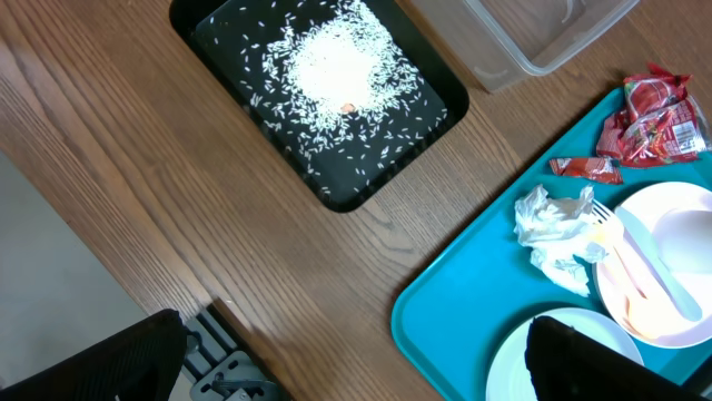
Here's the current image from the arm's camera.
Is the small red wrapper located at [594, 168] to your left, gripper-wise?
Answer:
nope
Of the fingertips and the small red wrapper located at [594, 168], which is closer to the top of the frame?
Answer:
the small red wrapper located at [594, 168]
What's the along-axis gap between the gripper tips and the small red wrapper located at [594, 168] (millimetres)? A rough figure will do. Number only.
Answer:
298
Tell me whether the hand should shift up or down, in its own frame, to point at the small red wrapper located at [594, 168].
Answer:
down
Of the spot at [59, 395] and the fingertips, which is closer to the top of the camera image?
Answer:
the fingertips
